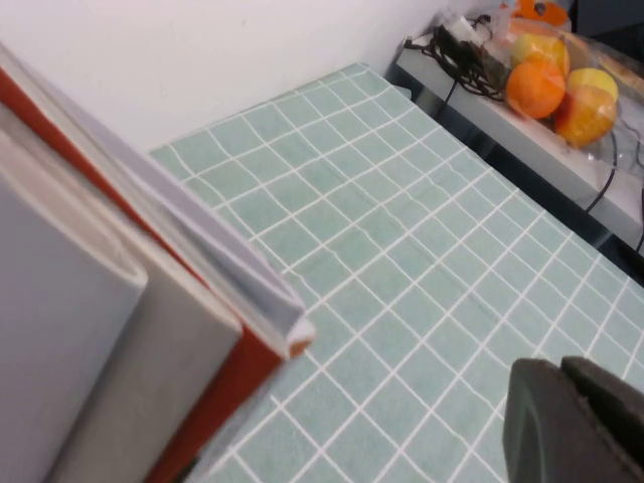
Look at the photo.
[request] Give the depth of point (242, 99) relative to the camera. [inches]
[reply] approx. 26.9 inches
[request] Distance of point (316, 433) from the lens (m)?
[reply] approx. 0.454 meters
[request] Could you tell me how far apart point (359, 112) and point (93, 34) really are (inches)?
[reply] approx. 17.6 inches
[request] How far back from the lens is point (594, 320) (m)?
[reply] approx. 0.707 meters
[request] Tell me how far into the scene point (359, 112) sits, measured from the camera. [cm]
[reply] approx. 82.5 centimeters
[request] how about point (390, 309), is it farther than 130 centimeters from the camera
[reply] no
